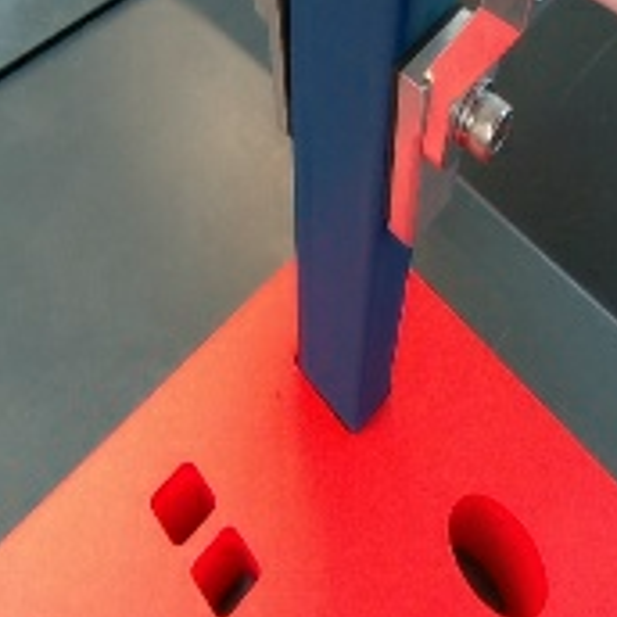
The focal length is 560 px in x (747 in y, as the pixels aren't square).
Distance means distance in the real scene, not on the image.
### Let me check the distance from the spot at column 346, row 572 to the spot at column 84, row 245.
Around 20.5 cm

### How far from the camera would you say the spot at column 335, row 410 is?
Around 21.6 cm

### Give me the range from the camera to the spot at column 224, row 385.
Around 22.4 cm

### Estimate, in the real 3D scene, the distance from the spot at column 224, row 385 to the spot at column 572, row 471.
Around 13.5 cm

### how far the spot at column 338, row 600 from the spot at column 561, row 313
Around 17.5 cm

